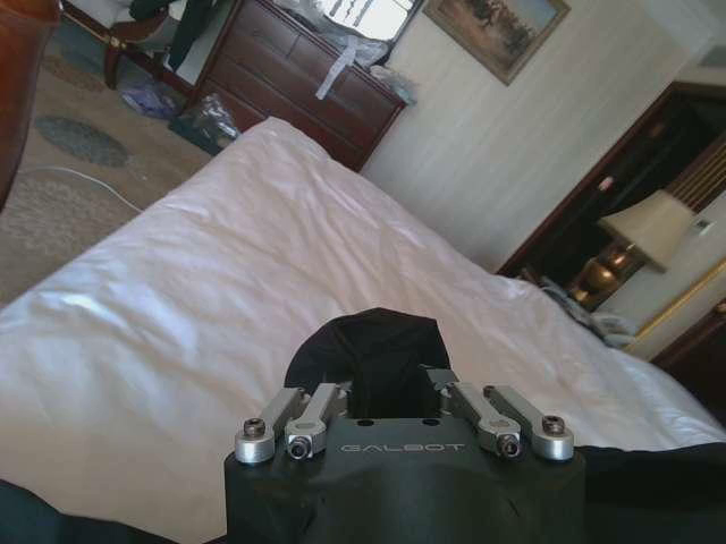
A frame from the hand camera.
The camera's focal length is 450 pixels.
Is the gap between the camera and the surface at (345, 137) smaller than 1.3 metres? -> Nope
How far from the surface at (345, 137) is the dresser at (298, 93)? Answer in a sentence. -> They're about 0.40 metres apart.
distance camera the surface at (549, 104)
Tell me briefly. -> 3.32 metres, roughly.
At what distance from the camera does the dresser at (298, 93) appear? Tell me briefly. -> 2.80 metres from the camera.
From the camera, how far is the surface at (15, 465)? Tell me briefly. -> Roughly 0.30 metres from the viewpoint.
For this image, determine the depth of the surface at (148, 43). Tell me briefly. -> Looks like 2.50 metres.
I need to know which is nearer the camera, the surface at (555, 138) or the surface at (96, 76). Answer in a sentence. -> The surface at (96, 76) sits closer.
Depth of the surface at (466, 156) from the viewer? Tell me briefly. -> About 3.49 metres from the camera.
